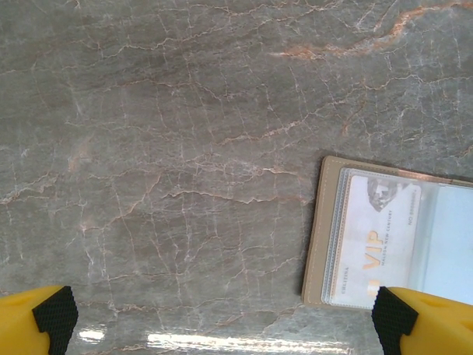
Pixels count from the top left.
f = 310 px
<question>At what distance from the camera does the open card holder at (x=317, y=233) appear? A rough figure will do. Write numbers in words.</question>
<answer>Eight inches.</answer>
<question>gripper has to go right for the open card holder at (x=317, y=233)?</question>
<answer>Yes.</answer>
